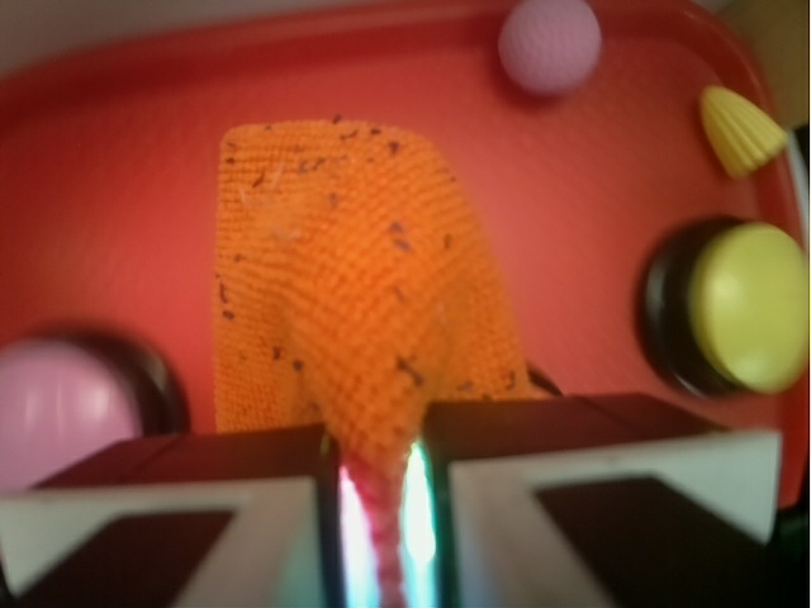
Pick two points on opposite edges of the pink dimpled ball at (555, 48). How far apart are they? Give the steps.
Actual size ~ 4.0 cm
Edge pixels: (498, 48), (601, 48)
Size in pixels = 601 - 498 = 103 px
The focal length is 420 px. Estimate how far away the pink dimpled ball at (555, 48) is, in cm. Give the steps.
Depth = focal length * actual size / size in pixels = 420 * 4.0 / 103 = 16.3 cm
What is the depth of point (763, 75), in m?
0.191
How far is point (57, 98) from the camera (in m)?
0.165
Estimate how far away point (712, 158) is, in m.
0.197
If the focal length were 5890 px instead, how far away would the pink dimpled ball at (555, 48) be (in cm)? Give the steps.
Depth = focal length * actual size / size in pixels = 5890 * 4.0 / 103 = 228.7 cm
